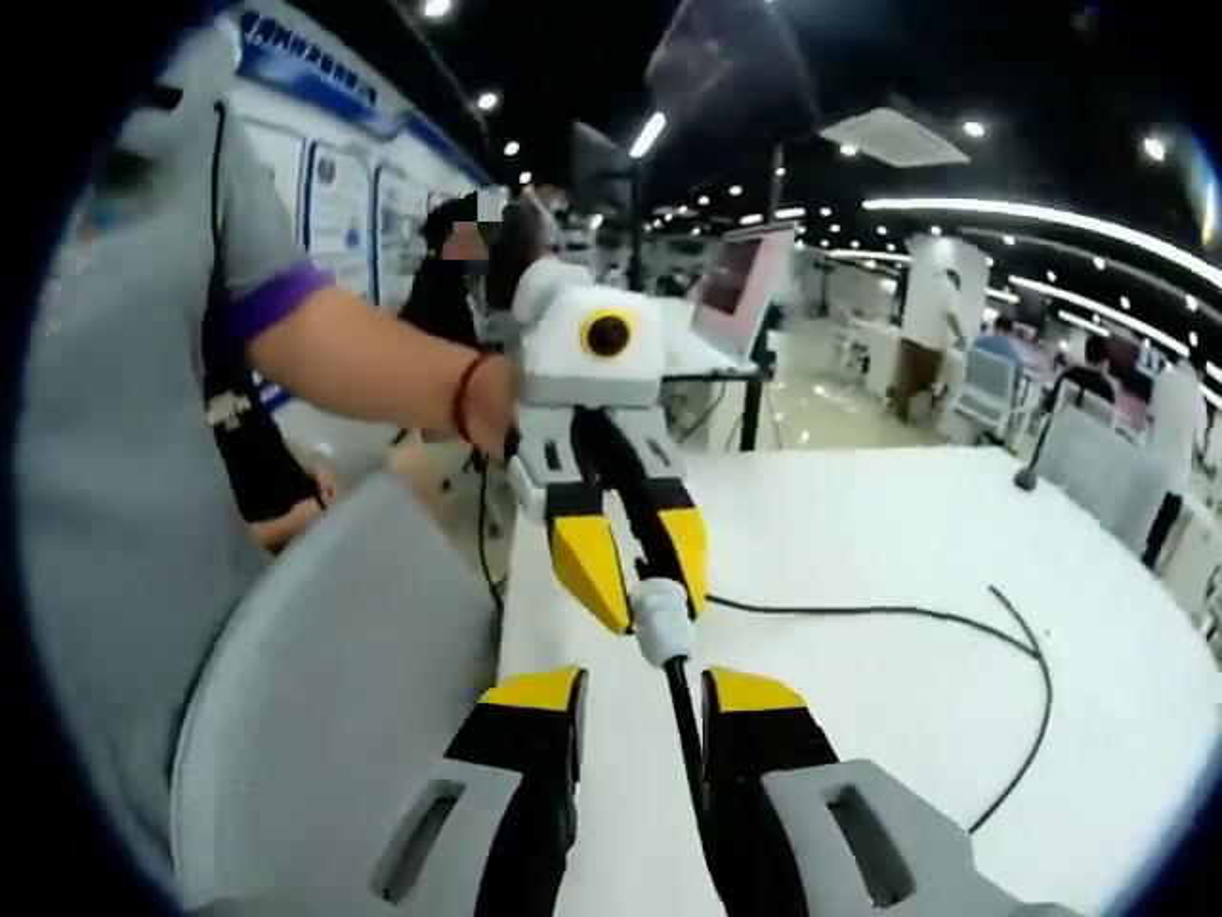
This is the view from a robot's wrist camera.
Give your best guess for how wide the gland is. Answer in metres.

0.020

